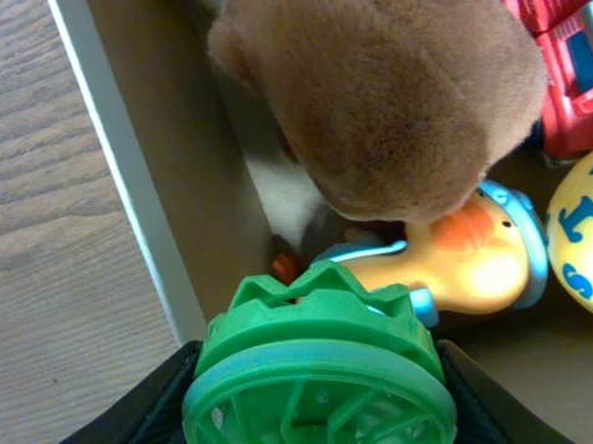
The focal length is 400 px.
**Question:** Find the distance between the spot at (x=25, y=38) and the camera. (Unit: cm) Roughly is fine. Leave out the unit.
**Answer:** 21

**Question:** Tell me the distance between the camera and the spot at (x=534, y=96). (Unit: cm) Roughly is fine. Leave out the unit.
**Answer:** 12

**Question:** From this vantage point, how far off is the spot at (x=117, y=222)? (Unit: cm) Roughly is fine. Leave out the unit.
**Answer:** 21

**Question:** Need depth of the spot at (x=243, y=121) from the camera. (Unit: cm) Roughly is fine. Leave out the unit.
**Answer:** 19

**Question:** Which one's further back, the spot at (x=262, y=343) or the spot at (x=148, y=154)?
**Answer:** spot at (x=148, y=154)

